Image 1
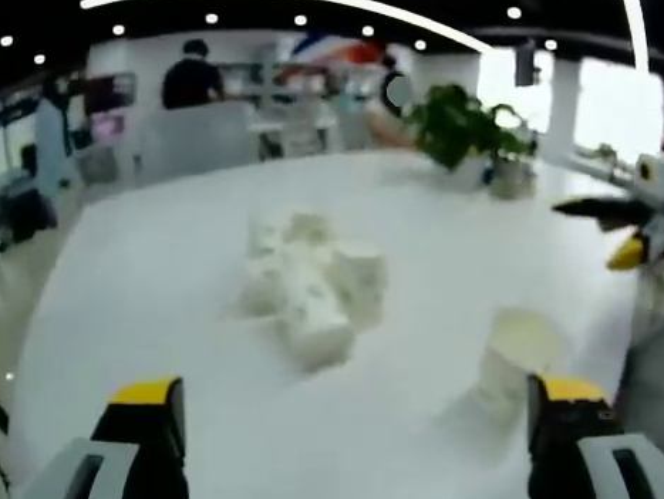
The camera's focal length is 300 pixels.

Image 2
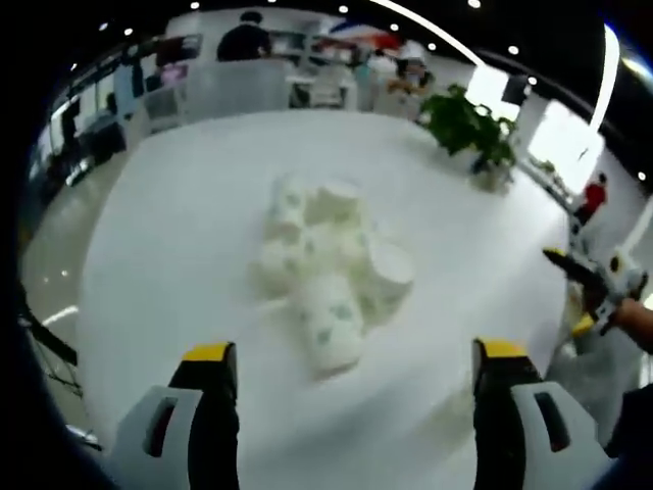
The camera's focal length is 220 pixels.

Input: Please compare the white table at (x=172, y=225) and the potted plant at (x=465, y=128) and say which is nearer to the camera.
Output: Of the white table at (x=172, y=225) and the potted plant at (x=465, y=128), the one in front from the camera's view is the white table.
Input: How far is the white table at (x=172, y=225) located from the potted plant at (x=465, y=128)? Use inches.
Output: The straight-line distance between the white table at (x=172, y=225) and the potted plant at (x=465, y=128) is 30.6 inches.
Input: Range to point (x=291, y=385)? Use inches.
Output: Point (x=291, y=385) sits 7.0 inches from the camera.
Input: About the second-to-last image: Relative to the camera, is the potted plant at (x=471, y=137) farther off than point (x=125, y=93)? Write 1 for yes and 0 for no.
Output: 0
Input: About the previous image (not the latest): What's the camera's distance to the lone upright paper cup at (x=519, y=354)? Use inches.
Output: The lone upright paper cup at (x=519, y=354) appears at a camera distance of 6.8 inches.
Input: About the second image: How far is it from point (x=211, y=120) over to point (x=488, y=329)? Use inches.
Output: Between point (x=211, y=120) and point (x=488, y=329), the distance is 41.1 inches.
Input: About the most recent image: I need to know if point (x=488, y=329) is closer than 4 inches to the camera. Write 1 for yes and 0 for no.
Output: 0
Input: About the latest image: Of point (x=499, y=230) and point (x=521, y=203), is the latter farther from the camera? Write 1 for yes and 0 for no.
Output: 1
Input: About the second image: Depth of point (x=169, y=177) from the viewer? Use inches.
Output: In camera coordinates, point (x=169, y=177) has a depth of 13.6 inches.
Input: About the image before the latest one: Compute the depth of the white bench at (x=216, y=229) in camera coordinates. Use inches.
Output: Judging by eye, the white bench at (x=216, y=229) is 22.1 inches from the camera.
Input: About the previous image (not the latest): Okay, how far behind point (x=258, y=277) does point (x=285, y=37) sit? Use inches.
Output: Seen from the camera, point (x=285, y=37) lies further off than point (x=258, y=277) by about 162.1 inches.
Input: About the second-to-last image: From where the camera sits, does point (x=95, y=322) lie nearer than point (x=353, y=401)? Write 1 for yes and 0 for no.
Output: 0
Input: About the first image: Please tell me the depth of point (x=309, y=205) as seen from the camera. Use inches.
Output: The estimated depth of point (x=309, y=205) from the camera is 26.4 inches.
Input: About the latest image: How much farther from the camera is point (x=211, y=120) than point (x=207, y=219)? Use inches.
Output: The offset in depth of point (x=211, y=120) relative to point (x=207, y=219) is 12.9 inches.
